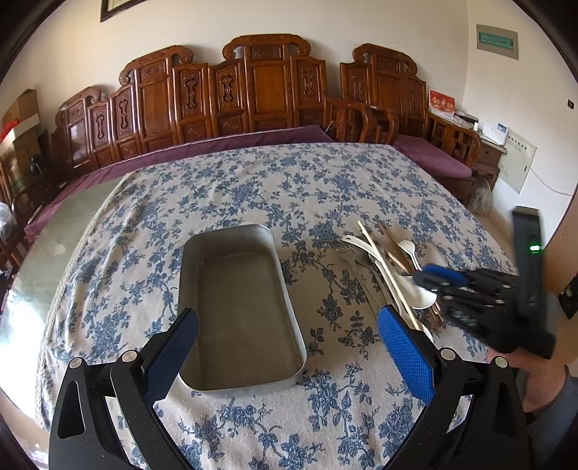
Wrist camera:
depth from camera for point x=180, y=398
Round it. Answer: 7 in.
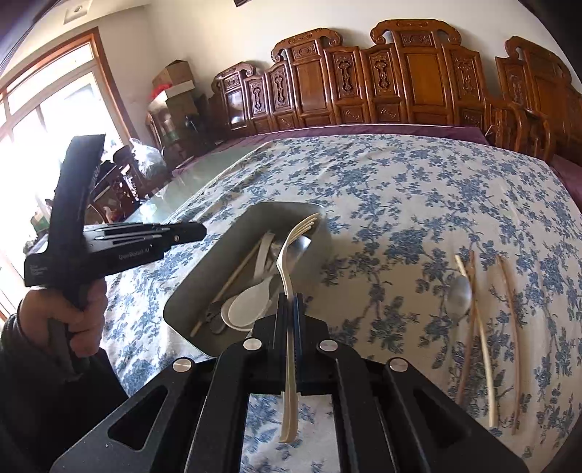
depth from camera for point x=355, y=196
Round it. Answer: 14 in.
